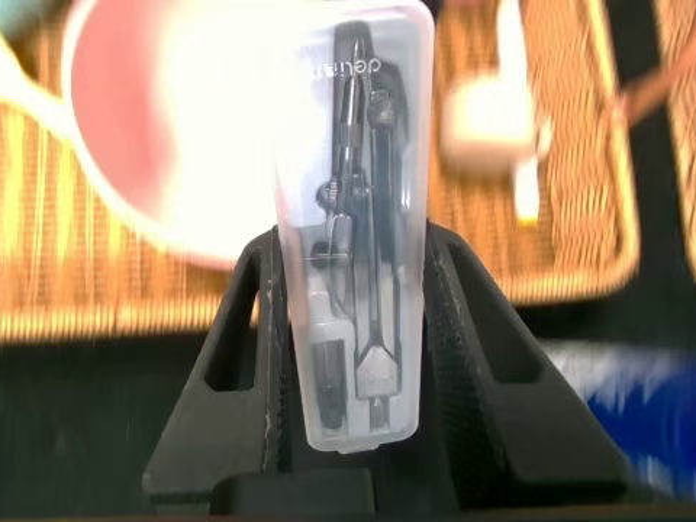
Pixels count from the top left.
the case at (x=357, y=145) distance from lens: 4.0 in
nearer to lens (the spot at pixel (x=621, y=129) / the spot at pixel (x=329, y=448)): the spot at pixel (x=329, y=448)
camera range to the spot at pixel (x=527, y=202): 12.3 in
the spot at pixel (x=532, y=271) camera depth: 12.4 in
